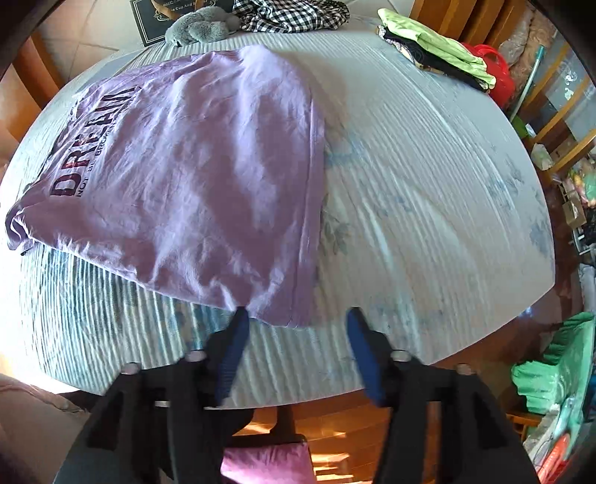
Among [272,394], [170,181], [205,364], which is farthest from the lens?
[170,181]

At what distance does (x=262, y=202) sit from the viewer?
0.627 ft

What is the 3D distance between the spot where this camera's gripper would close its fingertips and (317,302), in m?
0.04

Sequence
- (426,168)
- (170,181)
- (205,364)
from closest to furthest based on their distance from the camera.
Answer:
(205,364) → (170,181) → (426,168)

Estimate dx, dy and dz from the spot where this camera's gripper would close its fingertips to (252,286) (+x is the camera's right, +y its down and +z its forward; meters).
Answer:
(-0.034, -0.011, 0.039)

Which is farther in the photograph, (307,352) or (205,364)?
(307,352)

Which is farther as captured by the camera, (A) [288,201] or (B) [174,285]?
(A) [288,201]

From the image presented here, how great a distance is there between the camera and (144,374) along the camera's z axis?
65 millimetres

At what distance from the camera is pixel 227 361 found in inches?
3.02

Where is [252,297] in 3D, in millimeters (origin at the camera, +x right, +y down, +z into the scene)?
(-32, 33, 166)

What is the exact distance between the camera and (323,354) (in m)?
0.16

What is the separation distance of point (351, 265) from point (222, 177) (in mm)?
138

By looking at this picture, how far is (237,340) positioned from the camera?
0.09m

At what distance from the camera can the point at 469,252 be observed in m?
0.19

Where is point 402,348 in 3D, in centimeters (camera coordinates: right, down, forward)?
(8.8, 7.9, 16.3)

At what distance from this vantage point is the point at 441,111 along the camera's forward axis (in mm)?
256

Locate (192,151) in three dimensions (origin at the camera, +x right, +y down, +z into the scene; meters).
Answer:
(-0.107, -0.105, 0.204)

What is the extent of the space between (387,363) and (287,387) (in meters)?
0.11

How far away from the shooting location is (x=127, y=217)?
0.18m

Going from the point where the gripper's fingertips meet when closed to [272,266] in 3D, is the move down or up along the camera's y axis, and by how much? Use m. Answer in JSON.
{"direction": "up", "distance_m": 0.026}

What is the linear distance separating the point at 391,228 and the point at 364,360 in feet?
0.45

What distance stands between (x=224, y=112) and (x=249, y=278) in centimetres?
19.8

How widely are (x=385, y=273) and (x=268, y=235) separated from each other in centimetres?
10.1

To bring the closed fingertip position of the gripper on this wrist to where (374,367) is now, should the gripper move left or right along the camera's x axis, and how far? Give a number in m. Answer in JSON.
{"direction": "right", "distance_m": 0.027}

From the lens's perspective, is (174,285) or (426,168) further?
(426,168)

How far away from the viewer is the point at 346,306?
17.2 centimetres

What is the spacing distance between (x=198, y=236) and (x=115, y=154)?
0.18m
